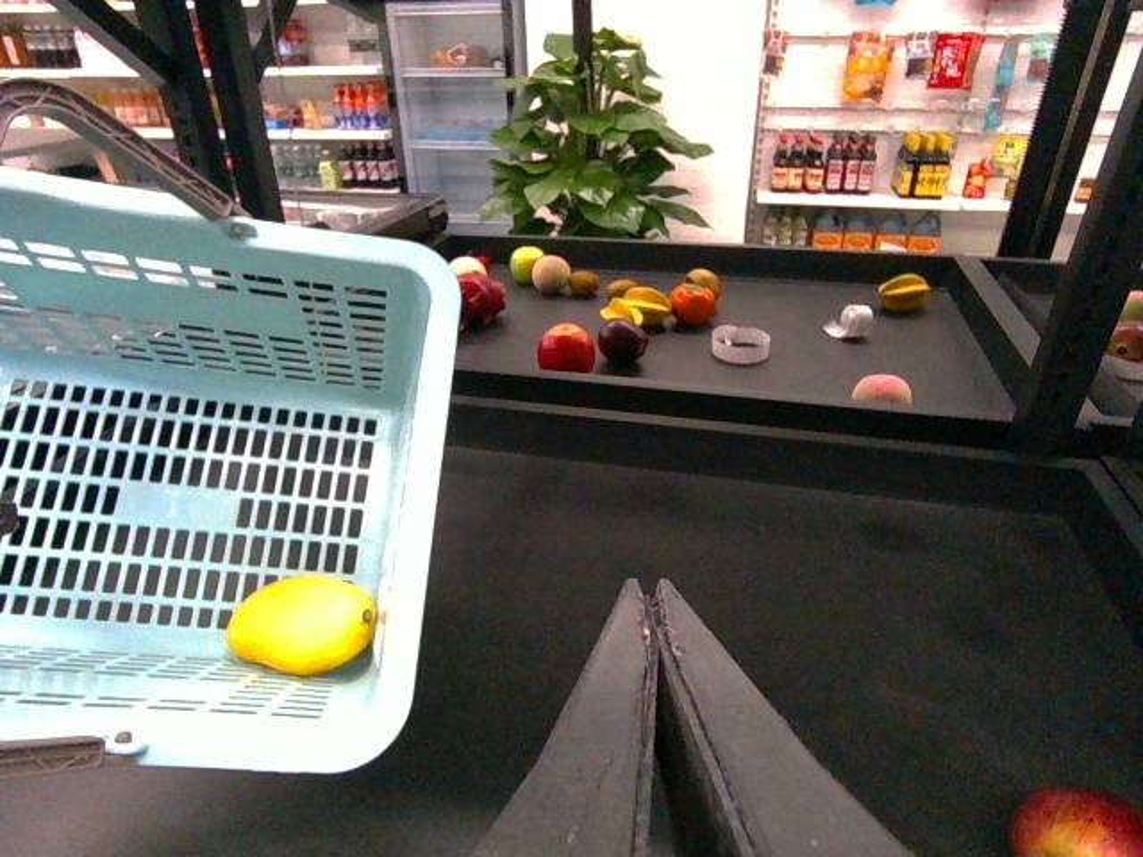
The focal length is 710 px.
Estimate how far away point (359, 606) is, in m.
0.458
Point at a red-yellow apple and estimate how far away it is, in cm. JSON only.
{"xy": [1076, 825], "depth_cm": 44.3}
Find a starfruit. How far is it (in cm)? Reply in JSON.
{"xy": [904, 290], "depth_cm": 135.7}
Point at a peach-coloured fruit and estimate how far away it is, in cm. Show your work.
Pixel: (883, 386)
Edges: (852, 390), (911, 390)
Apparent size = 911 - 852 = 59 px
Real size ≈ 8.0 cm
Depth = focal length * real size / apparent size = 710 * 8.0 / 59 = 96.3 cm
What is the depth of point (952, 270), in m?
1.436
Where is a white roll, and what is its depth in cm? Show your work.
Pixel: (738, 343)
Edges: (710, 343), (769, 349)
Apparent size = sqrt((769 - 710)^2 + (349 - 343)^2) = 59 px
Real size ≈ 9.9 cm
Depth = focal length * real size / apparent size = 710 * 9.9 / 59 = 119.1 cm
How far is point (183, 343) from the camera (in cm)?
50.4
